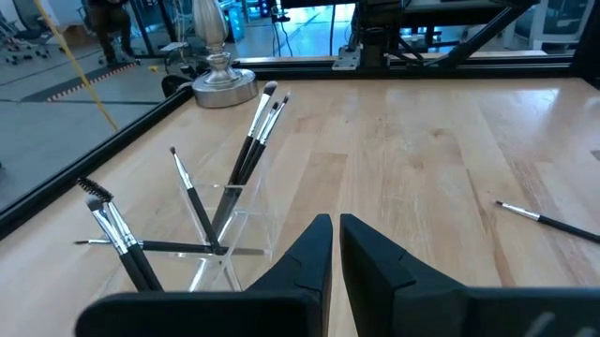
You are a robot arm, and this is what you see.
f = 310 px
Cam-frame gripper up/down to face the dark handle at x=561, y=226	Down.
fingertip advance needed to reach the dark handle at x=561, y=226	0.152m.
the silver ferrule at x=517, y=210 horizontal side vs hand	Right.
the dark handle at x=561, y=226 side-to-side offset from the jaws	0.232m to the right.
